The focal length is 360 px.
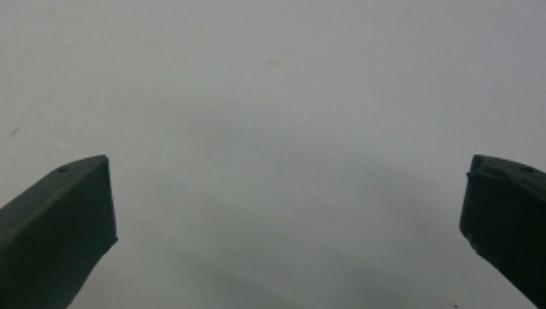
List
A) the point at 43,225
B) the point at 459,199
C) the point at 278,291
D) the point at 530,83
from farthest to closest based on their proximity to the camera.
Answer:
1. the point at 530,83
2. the point at 459,199
3. the point at 278,291
4. the point at 43,225

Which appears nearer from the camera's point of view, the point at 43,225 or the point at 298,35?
the point at 43,225

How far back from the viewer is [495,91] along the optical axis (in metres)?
0.17

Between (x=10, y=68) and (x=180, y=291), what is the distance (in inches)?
5.20

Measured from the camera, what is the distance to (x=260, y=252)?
12.6 centimetres

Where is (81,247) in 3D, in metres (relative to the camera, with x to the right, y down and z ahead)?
(-0.040, 0.019, 0.072)

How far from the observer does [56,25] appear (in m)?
0.17

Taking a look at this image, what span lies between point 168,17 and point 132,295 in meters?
0.13

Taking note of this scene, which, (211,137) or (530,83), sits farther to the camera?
(530,83)

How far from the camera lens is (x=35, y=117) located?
0.479 ft

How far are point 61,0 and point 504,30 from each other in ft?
0.76

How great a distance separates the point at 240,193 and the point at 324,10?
0.11 meters

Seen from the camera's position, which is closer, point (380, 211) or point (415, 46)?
point (380, 211)

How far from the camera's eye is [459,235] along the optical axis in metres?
0.13

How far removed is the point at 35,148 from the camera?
139 mm

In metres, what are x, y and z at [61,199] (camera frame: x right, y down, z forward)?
(-0.040, 0.009, 0.065)

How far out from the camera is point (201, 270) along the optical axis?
0.398ft

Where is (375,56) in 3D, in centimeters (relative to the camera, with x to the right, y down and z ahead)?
(4.9, -4.7, 17.3)

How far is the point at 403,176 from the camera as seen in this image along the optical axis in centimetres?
14.3

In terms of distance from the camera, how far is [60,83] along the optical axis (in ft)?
0.51

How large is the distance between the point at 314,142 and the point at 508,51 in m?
0.11

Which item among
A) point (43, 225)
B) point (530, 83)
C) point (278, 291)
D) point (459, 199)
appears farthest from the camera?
point (530, 83)
